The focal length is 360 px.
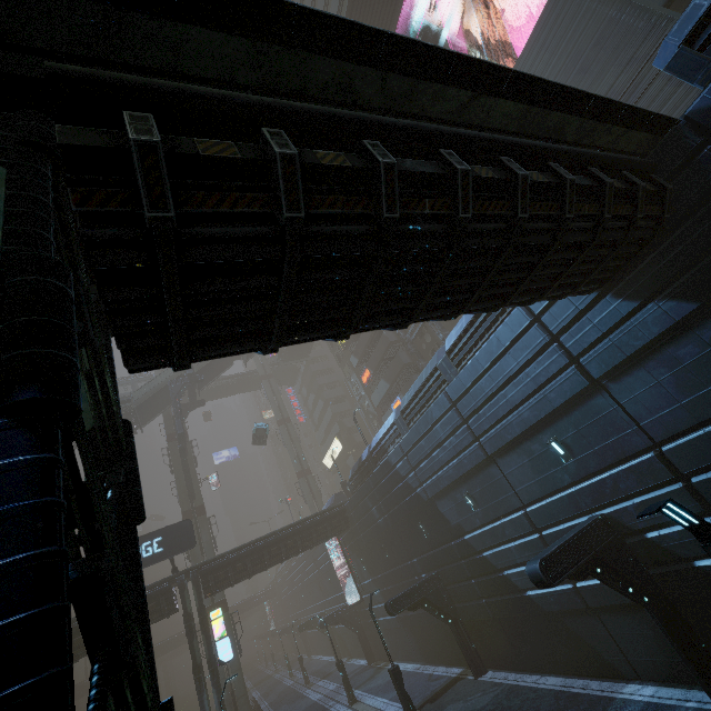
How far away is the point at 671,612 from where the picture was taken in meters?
10.3

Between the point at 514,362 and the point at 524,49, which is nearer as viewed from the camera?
the point at 514,362

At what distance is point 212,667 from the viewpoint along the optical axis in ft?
75.7

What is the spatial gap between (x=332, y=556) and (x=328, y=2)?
54357 millimetres

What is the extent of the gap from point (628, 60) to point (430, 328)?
74.8 feet

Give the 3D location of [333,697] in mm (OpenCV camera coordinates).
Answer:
(-1713, 27011, 28109)

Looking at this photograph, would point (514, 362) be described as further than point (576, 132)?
Yes

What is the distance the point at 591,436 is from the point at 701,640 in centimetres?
607

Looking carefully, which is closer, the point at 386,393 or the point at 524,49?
the point at 524,49

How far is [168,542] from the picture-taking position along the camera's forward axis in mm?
24234

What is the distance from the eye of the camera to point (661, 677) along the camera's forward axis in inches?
444

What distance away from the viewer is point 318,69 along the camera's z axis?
4.60 metres

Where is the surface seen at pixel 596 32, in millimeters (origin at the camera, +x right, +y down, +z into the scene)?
(12580, -16880, 18594)

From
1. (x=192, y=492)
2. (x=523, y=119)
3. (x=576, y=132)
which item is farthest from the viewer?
(x=192, y=492)

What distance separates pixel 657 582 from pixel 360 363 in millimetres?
35619

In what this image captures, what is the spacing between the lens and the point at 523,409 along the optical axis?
13617mm

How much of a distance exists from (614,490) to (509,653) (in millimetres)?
11666

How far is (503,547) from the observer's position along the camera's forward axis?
1589cm

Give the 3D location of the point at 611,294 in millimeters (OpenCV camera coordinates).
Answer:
(7439, -1759, 10328)

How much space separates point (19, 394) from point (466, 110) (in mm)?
7020

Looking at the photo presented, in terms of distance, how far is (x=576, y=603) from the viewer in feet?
43.4

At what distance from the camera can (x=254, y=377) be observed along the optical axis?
207ft

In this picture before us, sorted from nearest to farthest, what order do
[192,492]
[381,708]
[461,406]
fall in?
[461,406]
[381,708]
[192,492]
